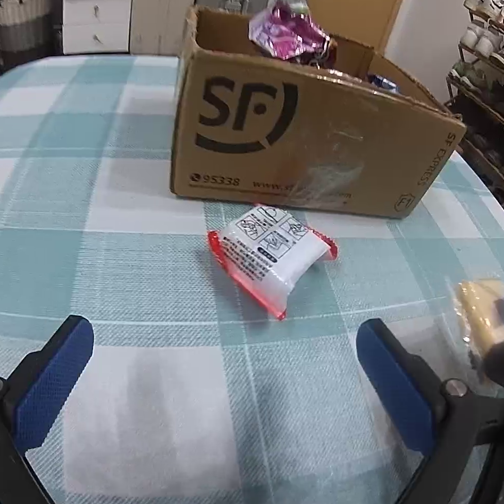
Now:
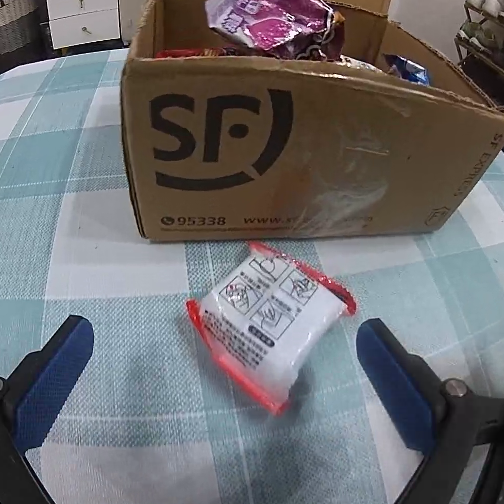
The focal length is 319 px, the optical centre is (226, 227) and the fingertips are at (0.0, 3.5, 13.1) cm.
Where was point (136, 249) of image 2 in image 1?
[165, 201]
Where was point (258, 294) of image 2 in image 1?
[264, 228]
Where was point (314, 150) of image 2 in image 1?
[309, 131]
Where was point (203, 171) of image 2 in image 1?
[231, 137]
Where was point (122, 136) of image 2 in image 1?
[179, 102]
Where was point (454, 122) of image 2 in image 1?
[414, 121]
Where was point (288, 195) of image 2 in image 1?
[287, 167]
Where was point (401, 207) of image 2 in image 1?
[374, 189]
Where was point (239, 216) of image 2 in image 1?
[250, 180]
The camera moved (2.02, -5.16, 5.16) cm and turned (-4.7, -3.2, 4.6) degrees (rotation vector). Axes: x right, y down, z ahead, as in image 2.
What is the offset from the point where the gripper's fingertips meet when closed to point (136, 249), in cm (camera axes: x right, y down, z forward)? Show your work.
In image 1: (165, 201)
Lens distortion: small
Without the rotation = (165, 201) rotated by (4.7, 3.2, -4.6) degrees = (180, 179)
Disparity in y = 179 - 249 = -70 px
Pixels from centre = 179 - 227 = -48 px
Depth = (focal length * move down - pixels from centre * move ahead) / disparity = (319 * (-5.16) - (-48) * 5.16) / (-70) = (-1646.04 - (-247.68)) / (-70) = -1398.36 / (-70) = 20.0 cm
Right of the camera ≈ -5.8 cm
Down from the camera ≈ 1.4 cm
Offset = (right, down, depth) - fingertips = (-5.8, 1.4, 20.0) - (0.0, 3.5, 13.1) = (-5.8, -2.1, 6.9) cm
If I closed now, would that point be between the fingertips? no
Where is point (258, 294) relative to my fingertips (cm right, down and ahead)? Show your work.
In image 1: (264, 228)
Lens distortion: small
Without the rotation = (264, 228) rotated by (4.7, 3.2, -4.6) degrees = (281, 198)
Disparity in y = 198 - 294 = -96 px
Pixels from centre = 198 - 227 = -29 px
Depth = (focal length * move down - pixels from centre * move ahead) / disparity = (319 * (-5.16) - (-29) * 5.16) / (-96) = (-1646.04 - (-149.64)) / (-96) = -1496.4 / (-96) = 15.6 cm
Right of the camera = (x - centre x) * depth / focal length = (258 - 226) * 15.6 / 319 = 1.6 cm
Down from the camera = (y - centre y) * depth / focal length = (294 - 227) * 15.6 / 319 = 3.3 cm
Offset = (right, down, depth) - fingertips = (1.6, 3.3, 15.6) - (0.0, 3.5, 13.1) = (1.6, -0.2, 2.5) cm
If I closed now, would that point be between the fingertips? no
